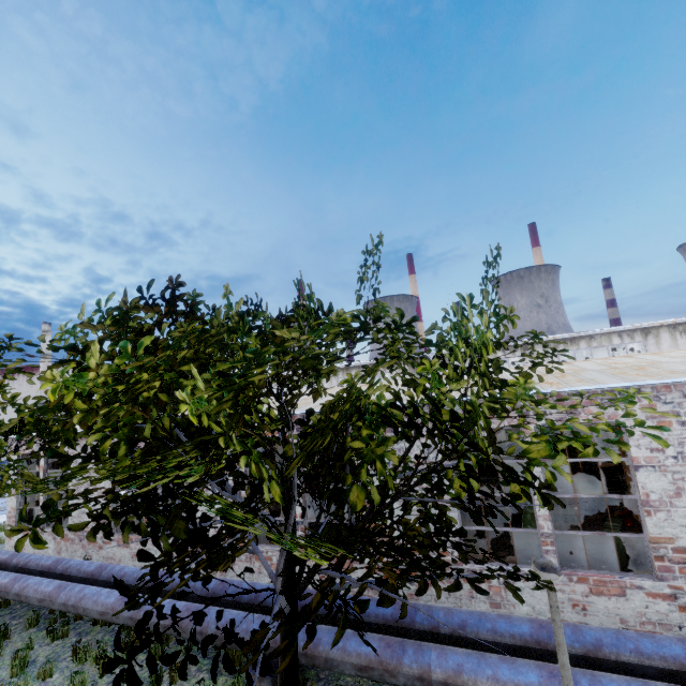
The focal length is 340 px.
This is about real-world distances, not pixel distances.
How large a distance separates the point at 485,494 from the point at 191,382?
2753 millimetres

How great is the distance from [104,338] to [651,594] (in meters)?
10.5

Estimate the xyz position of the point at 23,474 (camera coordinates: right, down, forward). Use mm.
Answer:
(-2549, 1046, 2732)

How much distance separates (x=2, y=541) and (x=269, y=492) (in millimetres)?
21486

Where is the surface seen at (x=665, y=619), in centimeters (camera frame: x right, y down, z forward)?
(636, 545, 677)

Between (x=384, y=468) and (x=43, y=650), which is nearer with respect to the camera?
(x=384, y=468)

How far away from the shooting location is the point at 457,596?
26.9 feet

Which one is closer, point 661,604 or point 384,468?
point 384,468

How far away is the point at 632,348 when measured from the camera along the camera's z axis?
126ft

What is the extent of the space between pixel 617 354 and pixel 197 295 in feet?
224

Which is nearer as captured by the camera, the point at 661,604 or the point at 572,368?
the point at 661,604

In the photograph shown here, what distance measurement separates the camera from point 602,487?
14.4 metres

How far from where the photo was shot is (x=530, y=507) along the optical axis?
8.90m

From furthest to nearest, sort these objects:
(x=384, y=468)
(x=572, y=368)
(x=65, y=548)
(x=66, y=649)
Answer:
(x=65, y=548)
(x=572, y=368)
(x=66, y=649)
(x=384, y=468)

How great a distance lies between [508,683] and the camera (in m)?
4.89

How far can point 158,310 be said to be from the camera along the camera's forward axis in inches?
141

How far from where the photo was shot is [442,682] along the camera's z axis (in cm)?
516

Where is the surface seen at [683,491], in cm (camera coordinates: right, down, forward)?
(679, 296, 685)

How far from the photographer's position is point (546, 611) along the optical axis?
7.52m

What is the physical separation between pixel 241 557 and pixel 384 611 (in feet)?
18.8

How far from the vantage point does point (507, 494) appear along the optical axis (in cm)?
239

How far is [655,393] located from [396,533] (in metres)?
6.66

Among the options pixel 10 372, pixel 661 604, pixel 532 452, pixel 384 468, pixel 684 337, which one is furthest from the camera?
pixel 684 337
